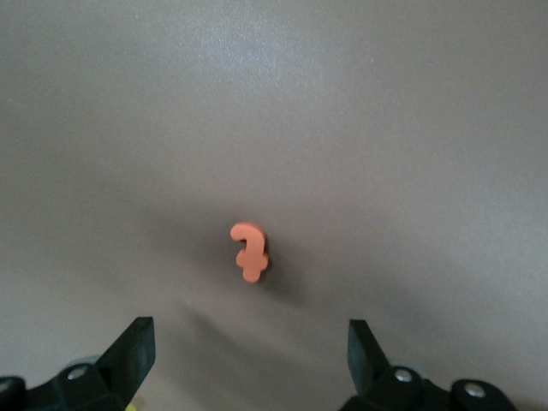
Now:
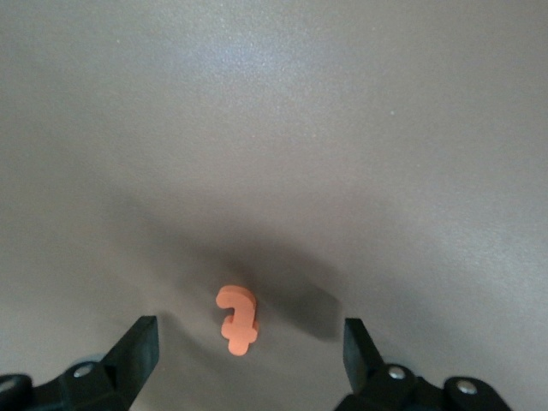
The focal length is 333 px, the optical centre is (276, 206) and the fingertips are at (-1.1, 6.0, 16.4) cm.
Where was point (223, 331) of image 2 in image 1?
[237, 261]
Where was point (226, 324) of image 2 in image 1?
[240, 254]
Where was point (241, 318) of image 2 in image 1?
[252, 248]
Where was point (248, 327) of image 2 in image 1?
[259, 256]
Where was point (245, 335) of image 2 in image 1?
[257, 263]
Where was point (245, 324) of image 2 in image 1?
[256, 253]
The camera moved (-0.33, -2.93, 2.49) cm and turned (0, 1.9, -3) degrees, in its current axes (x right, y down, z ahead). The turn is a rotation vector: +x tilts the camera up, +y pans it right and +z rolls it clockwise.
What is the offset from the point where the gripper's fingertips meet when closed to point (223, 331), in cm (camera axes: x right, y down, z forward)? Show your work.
Match in image 1: (237, 261)
Lens distortion: small
Corrected for the turn = (237, 261) rotated by (0, -1.9, 3) degrees = (223, 259)
Parallax in y = 259 - 331 = -72 px
Pixels from centre = 259 - 206 = 53 px
Depth = (focal length * move down - pixels from centre * move ahead) / parallax = (333 * (-2.93) - 53 * 2.49) / (-72) = (-975.69 - 131.97) / (-72) = -1107.66 / (-72) = 15.4 cm
Right of the camera = (x - centre x) * depth / focal length = (223 - 276) * 15.4 / 333 = -2.5 cm
Down from the camera = (y - centre y) * depth / focal length = (331 - 206) * 15.4 / 333 = 5.8 cm
From the fingertips = (right, down, depth) - fingertips = (-2.5, 5.8, 15.4) - (-1.1, 6.0, 16.4) = (-1.4, -0.2, -1.0) cm
Would the fingertips close on that exact spot? yes
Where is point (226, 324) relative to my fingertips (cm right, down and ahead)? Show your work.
Match in image 1: (240, 254)
Lens distortion: small
Corrected for the turn = (240, 254) rotated by (0, -1.9, 3) degrees = (226, 252)
Parallax in y = 252 - 324 = -72 px
Pixels from centre = 252 - 206 = 46 px
Depth = (focal length * move down - pixels from centre * move ahead) / parallax = (333 * (-2.93) - 46 * 2.49) / (-72) = (-975.69 - 114.54) / (-72) = -1090.23 / (-72) = 15.1 cm
Right of the camera = (x - centre x) * depth / focal length = (226 - 276) * 15.1 / 333 = -2.3 cm
Down from the camera = (y - centre y) * depth / focal length = (324 - 206) * 15.1 / 333 = 5.4 cm
From the fingertips = (right, down, depth) - fingertips = (-2.3, 5.4, 15.1) - (-1.1, 6.0, 16.4) = (-1.2, -0.6, -1.3) cm
Would the fingertips close on that exact spot? yes
